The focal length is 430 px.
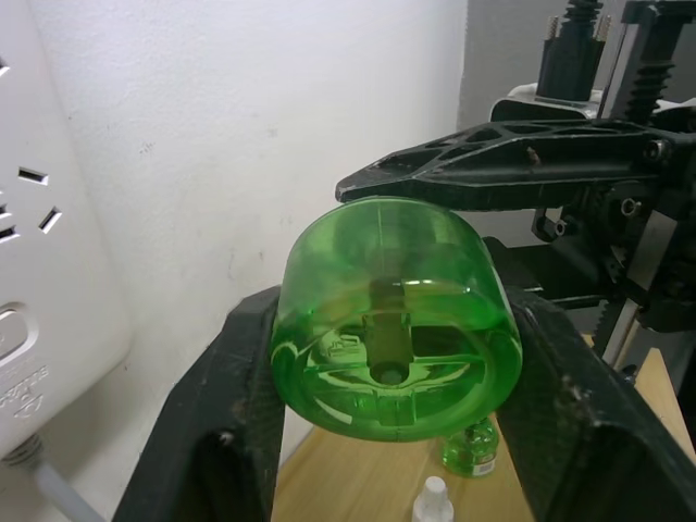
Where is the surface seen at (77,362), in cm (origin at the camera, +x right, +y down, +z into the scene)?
(-9.3, 3.7, 14.7)

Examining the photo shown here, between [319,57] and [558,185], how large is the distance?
0.259 metres

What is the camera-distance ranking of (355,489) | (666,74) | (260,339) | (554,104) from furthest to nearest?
(355,489), (554,104), (666,74), (260,339)

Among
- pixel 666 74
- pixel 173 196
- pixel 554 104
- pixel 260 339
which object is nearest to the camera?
pixel 260 339

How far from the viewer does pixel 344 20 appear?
0.333 meters

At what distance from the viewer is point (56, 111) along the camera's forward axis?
0.436 ft

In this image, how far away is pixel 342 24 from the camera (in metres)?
0.330

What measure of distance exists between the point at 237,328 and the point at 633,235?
0.320ft

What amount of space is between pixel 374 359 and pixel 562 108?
12.0 cm

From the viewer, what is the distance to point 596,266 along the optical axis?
119 millimetres

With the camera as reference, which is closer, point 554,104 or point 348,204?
point 348,204

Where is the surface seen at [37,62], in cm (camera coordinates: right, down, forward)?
(-9.2, -5.8, 12.6)

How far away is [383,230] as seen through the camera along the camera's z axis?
7.4 cm

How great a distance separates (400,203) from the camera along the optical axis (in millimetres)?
79

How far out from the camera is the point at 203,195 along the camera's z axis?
22.6 cm

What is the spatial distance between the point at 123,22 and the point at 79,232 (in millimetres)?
95

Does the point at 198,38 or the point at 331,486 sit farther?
the point at 331,486

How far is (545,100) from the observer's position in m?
0.150

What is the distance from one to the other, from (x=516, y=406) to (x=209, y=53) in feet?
0.716

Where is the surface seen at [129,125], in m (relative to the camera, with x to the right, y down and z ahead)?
(-0.093, -0.057, 0.184)

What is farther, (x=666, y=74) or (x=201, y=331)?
(x=201, y=331)

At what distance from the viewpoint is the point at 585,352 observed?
0.065 metres

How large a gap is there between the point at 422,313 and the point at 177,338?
18.7 cm
